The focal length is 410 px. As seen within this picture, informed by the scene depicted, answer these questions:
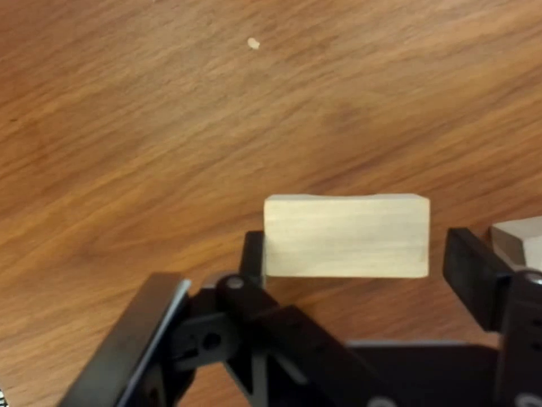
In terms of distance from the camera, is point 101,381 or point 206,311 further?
point 206,311

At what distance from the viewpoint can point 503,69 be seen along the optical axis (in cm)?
17.0

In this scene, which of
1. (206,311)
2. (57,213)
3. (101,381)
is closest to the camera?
(101,381)

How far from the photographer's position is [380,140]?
0.18 meters

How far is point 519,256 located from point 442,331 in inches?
2.32

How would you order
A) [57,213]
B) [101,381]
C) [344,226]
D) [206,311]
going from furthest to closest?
[57,213] > [344,226] > [206,311] > [101,381]

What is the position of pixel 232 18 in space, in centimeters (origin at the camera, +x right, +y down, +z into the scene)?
(-1.7, -8.2, 18.4)

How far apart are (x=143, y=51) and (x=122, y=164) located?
0.173 feet

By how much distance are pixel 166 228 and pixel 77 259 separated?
0.05 meters

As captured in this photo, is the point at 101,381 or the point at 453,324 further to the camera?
the point at 453,324

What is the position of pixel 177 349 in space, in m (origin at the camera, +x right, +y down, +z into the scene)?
(-0.024, 0.038, 0.110)

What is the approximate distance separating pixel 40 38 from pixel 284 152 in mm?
125

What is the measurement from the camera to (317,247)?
5.89 inches

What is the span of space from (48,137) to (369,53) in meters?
0.15

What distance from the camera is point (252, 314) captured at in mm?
99

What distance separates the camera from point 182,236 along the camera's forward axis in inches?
7.83

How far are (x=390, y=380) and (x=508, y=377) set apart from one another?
0.02m

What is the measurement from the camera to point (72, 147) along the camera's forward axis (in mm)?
202

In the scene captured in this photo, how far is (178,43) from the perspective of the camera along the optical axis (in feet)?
0.62

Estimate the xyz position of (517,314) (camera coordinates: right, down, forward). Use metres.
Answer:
(0.057, 0.026, 0.094)

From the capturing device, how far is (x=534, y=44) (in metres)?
0.17

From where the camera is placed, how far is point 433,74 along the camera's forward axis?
0.571ft

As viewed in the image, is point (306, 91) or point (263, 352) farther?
point (306, 91)
